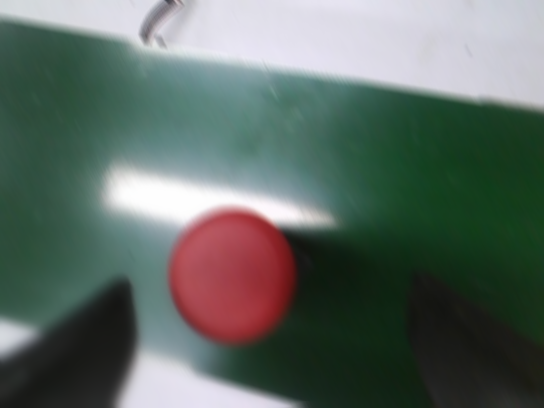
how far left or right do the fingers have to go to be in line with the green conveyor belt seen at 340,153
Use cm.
For the fingers to line up with the green conveyor belt seen at 340,153, the hand should shift 3.0 centimeters to the right.

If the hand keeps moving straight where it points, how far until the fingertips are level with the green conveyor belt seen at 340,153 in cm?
Moving straight along its axis, the tool tip reaches the level of the green conveyor belt seen at 340,153 after 9.5 centimeters.

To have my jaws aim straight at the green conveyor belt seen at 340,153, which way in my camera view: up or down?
To line up on the green conveyor belt seen at 340,153, the camera view shows the gripper should go up.

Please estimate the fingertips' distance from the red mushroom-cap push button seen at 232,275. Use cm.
The Euclidean distance from the gripper fingertips to the red mushroom-cap push button seen at 232,275 is 1.6 centimeters.

